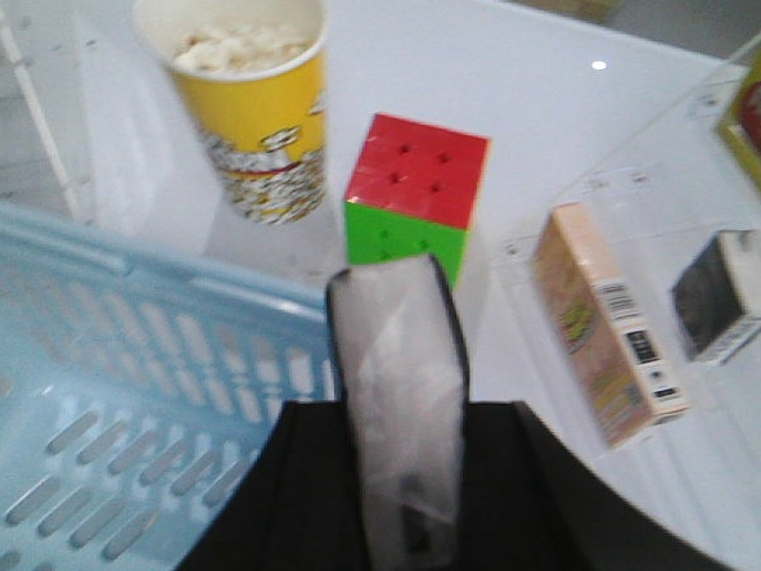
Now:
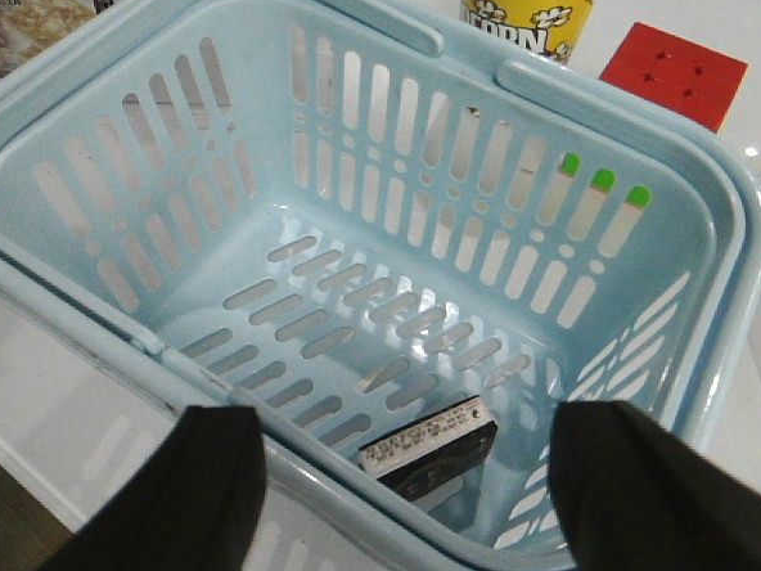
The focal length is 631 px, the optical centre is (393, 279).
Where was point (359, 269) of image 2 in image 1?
[151, 437]
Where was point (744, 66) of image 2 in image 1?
[486, 142]
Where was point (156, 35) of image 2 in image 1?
out of view
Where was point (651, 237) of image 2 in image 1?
hidden
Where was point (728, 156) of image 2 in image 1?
hidden
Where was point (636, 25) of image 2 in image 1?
[377, 117]
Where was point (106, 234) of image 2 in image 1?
out of view
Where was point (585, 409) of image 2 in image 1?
on the gripper
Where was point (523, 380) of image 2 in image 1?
hidden
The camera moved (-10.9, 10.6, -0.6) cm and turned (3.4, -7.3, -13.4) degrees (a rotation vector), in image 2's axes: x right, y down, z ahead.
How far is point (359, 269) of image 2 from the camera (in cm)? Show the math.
Same point in image 1: (151, 437)
Lens distortion: small
Without the rotation = (151, 437) rotated by (-3.4, 7.3, 13.4) degrees = (203, 420)
Parallax in x = 203 − 359 = -156 px
Pixels from centre = 203 − 393 = -190 px
Depth = (focal length × move right − pixels from centre × move ahead) ÷ parallax = (631 × (-10.9) − (-190) × (-0.6)) ÷ (-156) = (-6877.9 − 114) ÷ (-156) = -6991.9 ÷ (-156) = 44.8 cm
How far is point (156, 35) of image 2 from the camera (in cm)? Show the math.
Same point in image 1: out of view, so can't triangulate
Depth ≈ 31.9 cm
